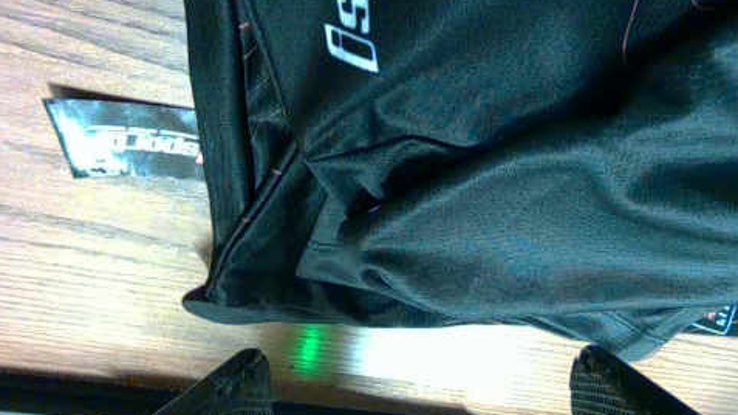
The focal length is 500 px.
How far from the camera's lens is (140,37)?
0.462 feet

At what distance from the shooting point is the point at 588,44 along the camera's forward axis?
0.120 meters

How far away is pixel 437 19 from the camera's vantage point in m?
0.116

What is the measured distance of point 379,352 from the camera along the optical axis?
254 millimetres

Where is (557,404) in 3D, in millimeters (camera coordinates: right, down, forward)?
(110, 115, 285)

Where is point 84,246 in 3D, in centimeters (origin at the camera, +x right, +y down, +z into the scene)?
(-11.0, 1.5, 20.8)

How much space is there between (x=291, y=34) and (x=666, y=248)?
0.415 feet

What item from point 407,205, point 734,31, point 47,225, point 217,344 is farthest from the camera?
point 217,344

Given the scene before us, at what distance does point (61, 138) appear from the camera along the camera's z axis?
0.167 meters

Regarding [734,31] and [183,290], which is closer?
[734,31]

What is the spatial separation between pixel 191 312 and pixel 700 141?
7.88 inches

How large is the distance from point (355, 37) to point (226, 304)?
0.394 feet

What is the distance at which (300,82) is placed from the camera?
0.439 ft

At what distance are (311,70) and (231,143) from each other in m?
0.040

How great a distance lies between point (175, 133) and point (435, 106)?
0.085 metres

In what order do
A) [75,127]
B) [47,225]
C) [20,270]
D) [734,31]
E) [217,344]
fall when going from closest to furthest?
[734,31], [75,127], [47,225], [20,270], [217,344]

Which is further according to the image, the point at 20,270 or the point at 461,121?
the point at 20,270

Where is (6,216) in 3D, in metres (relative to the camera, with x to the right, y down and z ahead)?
(-0.132, 0.003, 0.198)

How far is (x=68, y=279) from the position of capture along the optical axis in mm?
224

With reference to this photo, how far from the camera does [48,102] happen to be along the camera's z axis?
0.157 metres

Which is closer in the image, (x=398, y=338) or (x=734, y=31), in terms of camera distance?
(x=734, y=31)

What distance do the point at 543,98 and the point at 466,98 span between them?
20mm

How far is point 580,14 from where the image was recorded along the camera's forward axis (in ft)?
0.382
